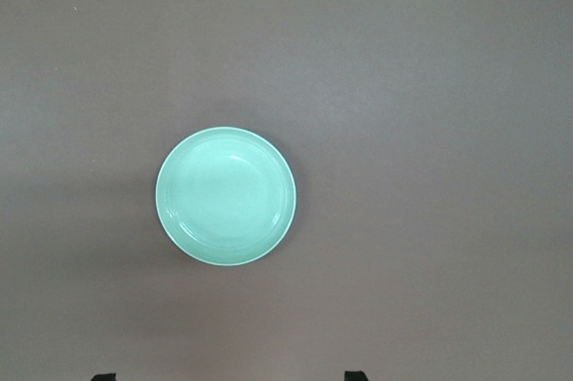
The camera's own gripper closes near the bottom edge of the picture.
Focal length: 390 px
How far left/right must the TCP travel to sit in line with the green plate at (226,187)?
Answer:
The side offset from the fingertips to the green plate at (226,187) works out to 28 mm to the left.
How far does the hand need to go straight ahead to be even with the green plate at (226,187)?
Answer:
Moving straight along its axis, the tool tip reaches the level of the green plate at (226,187) after 410 mm.
